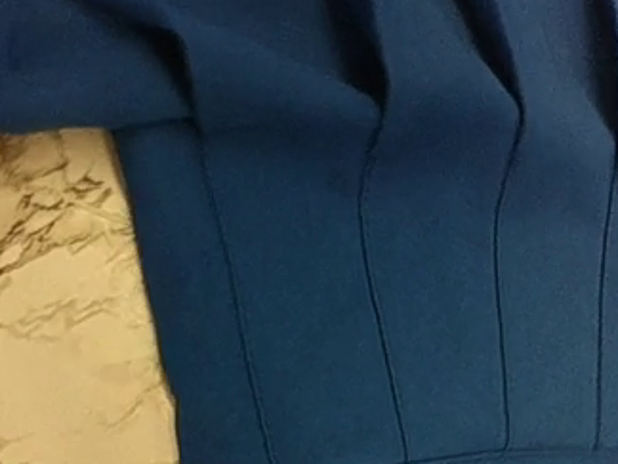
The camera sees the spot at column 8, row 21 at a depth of 17.0 cm.
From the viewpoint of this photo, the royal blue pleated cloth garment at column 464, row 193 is 20.1 cm away.
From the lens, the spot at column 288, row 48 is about 18.4 cm away.
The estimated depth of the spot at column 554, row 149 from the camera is 20.6 cm.
